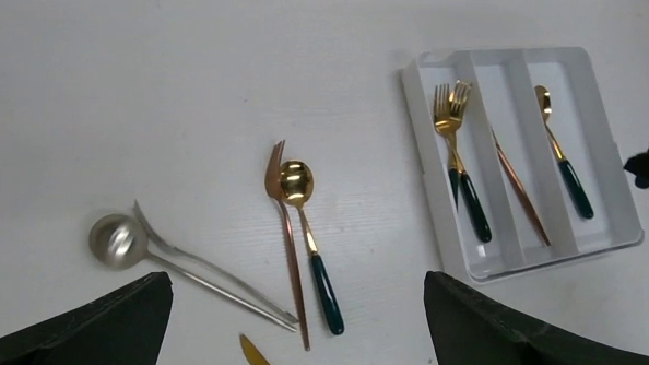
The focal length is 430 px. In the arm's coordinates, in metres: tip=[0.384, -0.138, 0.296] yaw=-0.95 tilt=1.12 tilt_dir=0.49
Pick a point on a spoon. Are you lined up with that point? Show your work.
Spoon: pixel (294, 173)
Spot straight below the gripper: (226, 310)
Offset right in the image ≈ 0.061 m
Offset up in the image ≈ 0.138 m
Image right, in the arm's axes = (cos(yaw), sin(yaw)) = (cos(-0.95), sin(-0.95)) = (0.582, -0.813)
Image up, in the arm's axes = (-sin(yaw), cos(yaw)) = (0.813, 0.582)
Move = offset right * image right + offset up * image up = 0.061 * (0.582, -0.813) + 0.138 * (0.813, 0.582) = (0.148, 0.031) m
New position = tip + move = (0.384, -0.138) + (0.148, 0.031) = (0.532, -0.107) m
Length of the move = sqrt(0.148^2 + 0.031^2) = 0.151 m
Lined up (within 0.02 m)? 0.151 >= 0.02, so no
